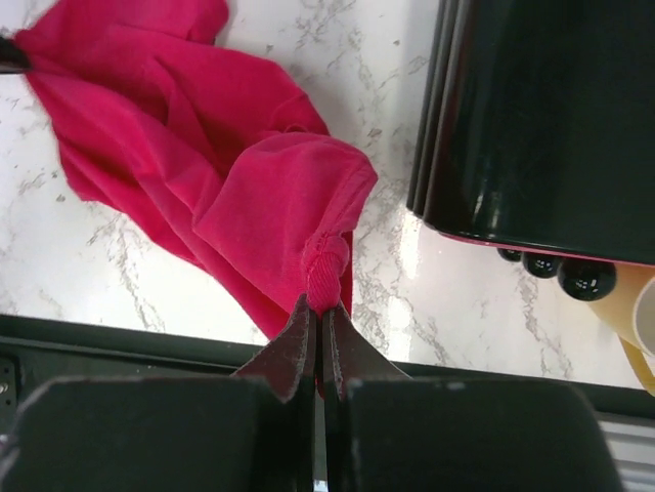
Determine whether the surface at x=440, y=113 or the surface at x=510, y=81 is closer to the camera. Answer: The surface at x=510, y=81 is in front.
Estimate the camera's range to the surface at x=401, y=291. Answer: Its depth is about 40.5 centimetres.
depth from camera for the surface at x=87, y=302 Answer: The camera is 44.6 centimetres from the surface at x=87, y=302.
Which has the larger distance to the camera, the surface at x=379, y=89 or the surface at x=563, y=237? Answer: It's the surface at x=379, y=89.
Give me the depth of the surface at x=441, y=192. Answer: The depth is 22.2 centimetres.
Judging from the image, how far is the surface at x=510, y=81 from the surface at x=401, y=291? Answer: Approximately 24.4 centimetres.
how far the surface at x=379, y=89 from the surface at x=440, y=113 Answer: Somewhere around 15.7 centimetres.
